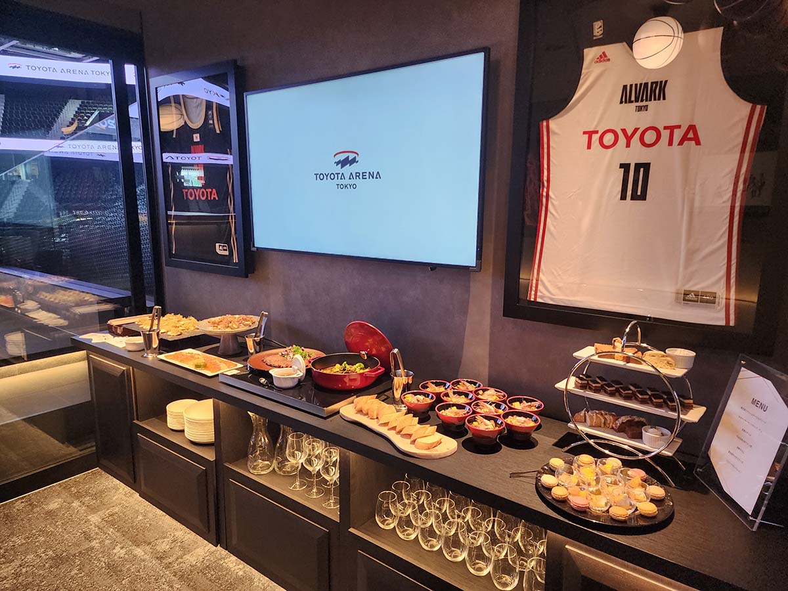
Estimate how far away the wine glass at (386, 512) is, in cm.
175.4
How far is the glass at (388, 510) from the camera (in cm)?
175.4
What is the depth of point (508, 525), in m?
1.647
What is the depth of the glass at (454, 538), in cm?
157.9
